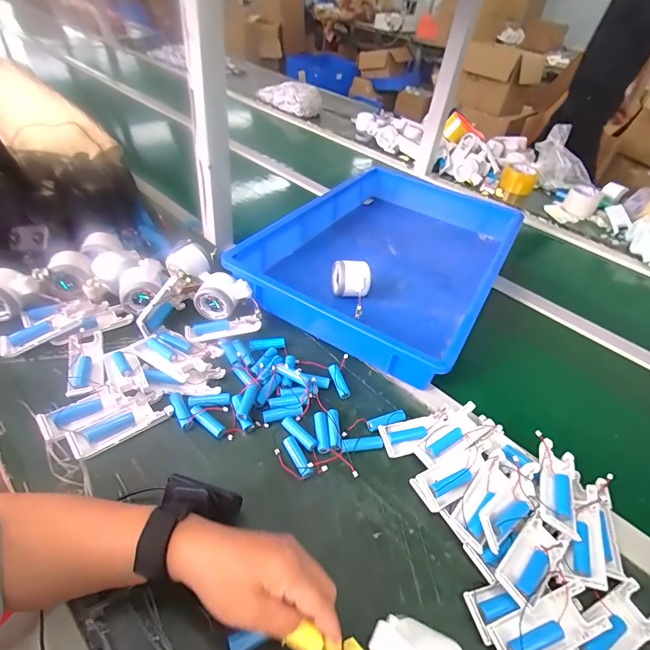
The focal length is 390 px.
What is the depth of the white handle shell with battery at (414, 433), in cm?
47.4
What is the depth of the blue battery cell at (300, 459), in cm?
43.8
